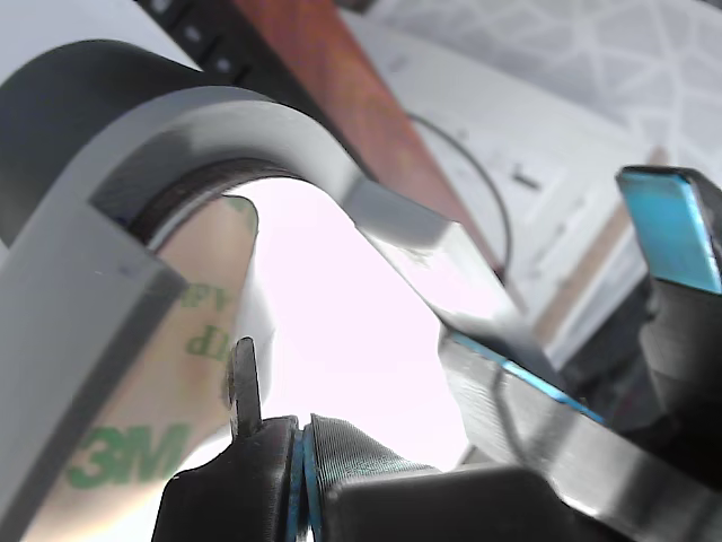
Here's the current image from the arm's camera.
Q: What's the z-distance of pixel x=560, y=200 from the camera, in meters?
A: Approximately 1.674 m.
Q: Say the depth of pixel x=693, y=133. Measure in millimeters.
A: Roughly 1972 mm from the viewpoint.
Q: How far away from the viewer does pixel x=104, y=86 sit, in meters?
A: Looks like 0.119 m.
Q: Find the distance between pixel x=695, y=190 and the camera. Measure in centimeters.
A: Pixel x=695, y=190 sits about 15.5 cm away.
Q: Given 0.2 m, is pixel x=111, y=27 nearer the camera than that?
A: yep
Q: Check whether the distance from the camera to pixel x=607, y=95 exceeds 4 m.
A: nope
